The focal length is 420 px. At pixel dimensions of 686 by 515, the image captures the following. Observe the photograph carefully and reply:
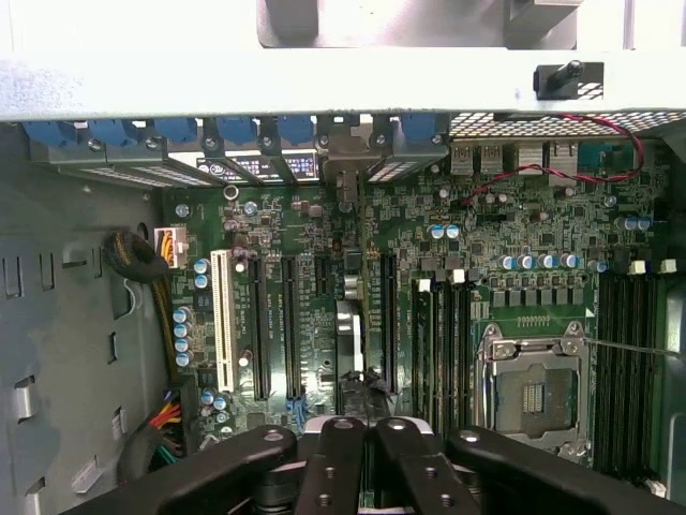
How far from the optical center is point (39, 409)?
0.152 meters

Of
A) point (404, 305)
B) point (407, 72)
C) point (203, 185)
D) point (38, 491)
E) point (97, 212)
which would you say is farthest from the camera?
point (404, 305)

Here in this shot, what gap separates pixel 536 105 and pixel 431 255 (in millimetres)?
158

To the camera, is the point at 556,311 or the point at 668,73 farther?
the point at 556,311

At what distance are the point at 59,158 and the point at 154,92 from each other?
0.218 ft

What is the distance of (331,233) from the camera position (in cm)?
26.3

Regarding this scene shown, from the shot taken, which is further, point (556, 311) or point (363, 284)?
point (556, 311)

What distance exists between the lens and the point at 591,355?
0.277 meters

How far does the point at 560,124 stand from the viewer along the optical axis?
201 millimetres

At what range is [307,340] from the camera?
268mm

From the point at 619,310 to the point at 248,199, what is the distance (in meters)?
0.249

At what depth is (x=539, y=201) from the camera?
26.7 cm

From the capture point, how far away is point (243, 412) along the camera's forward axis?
0.270 meters

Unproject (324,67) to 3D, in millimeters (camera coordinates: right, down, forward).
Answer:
(-5, -51, 109)

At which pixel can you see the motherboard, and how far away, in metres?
(505, 231), 0.267 metres

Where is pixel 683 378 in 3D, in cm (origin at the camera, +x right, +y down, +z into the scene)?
(22.1, 7.5, 27.0)

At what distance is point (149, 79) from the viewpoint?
107 mm

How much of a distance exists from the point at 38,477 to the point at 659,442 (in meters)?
0.353
